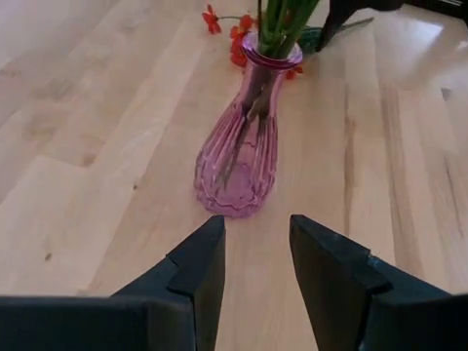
[request] How far does the pink vase at pixel (239, 160) sit from the gripper fingertips, in cm? A rough figure will do.
[reply] 13 cm in a straight line.
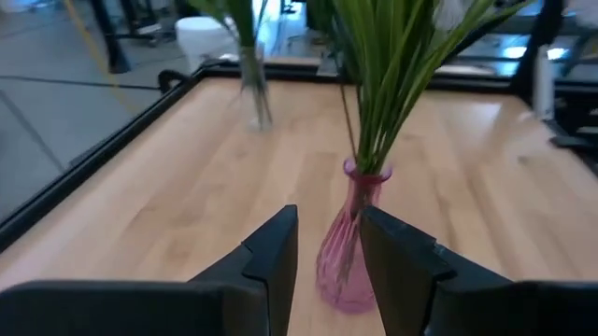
[request] How far does the pink vase at pixel (348, 257) sit from the gripper fingertips, in cm? A rough figure will do.
[reply] 15 cm in a straight line.
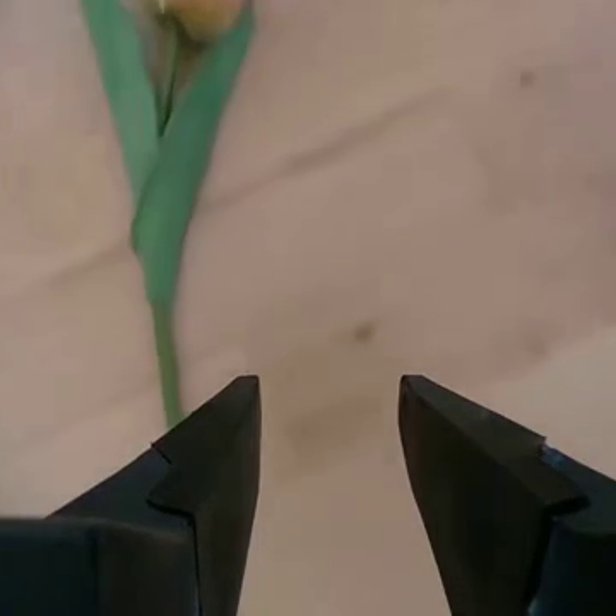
[request] How far does the pink tulip at pixel (168, 103) sit from the gripper fingertips, in cm? A rough figure will do.
[reply] 12 cm in a straight line.
